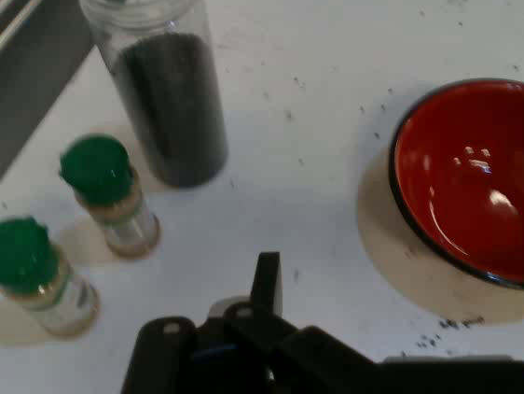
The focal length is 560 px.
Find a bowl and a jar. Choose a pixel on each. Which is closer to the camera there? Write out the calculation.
Bowl: at (494, 179), depth ≈ 42.7 cm
Jar: at (164, 87), depth ≈ 31.9 cm
Depths: 31.9 < 42.7
Closer: jar
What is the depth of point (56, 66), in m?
0.797
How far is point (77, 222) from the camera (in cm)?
41.0
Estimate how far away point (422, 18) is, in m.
0.520
